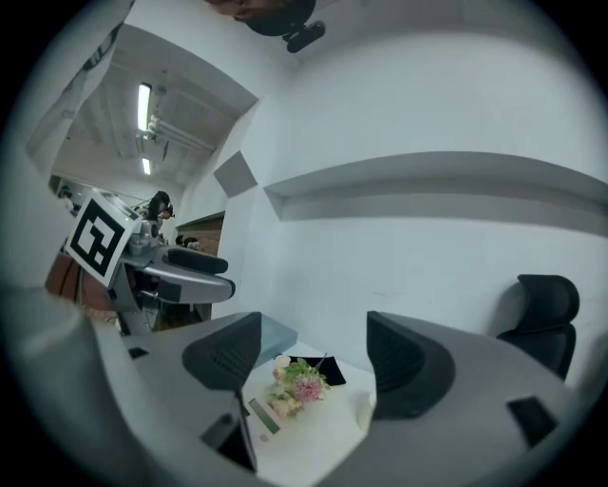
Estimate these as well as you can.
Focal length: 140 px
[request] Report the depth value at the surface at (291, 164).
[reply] 62.3 cm
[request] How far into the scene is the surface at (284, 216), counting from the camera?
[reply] 81.1 cm
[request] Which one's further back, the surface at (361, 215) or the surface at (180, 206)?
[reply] the surface at (180, 206)
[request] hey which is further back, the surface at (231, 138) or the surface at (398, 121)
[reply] the surface at (231, 138)
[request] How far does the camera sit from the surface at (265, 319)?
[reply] 61.0 cm
